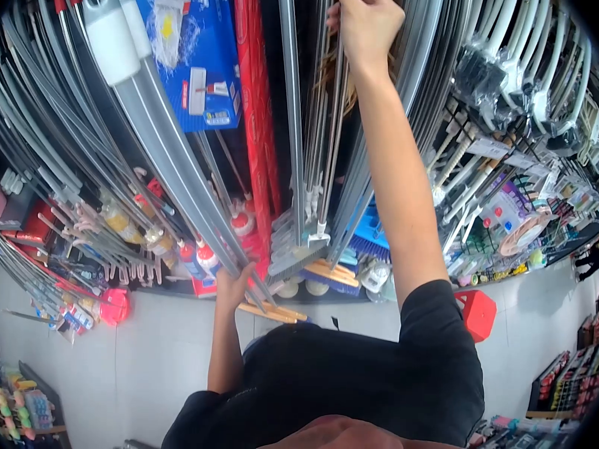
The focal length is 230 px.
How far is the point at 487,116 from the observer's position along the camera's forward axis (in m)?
0.320

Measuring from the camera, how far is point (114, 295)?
1370 mm

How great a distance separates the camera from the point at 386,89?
0.670ft

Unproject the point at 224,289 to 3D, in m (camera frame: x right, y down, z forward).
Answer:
(-0.152, 0.132, 0.440)

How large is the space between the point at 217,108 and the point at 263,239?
54.2cm

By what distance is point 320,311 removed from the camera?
1.536m

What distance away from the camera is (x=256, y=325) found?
1.487 meters

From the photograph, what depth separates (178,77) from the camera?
0.960ft

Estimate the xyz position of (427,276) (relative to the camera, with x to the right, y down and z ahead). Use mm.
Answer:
(182, 74, 286)

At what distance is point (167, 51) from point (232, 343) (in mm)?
565

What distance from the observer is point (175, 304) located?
1491 millimetres

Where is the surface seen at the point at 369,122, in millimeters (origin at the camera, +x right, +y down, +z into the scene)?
(84, -120, 246)

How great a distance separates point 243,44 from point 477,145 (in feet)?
1.406

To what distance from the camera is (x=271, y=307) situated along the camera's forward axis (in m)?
1.053

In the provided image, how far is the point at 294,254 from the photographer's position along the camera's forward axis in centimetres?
87.9
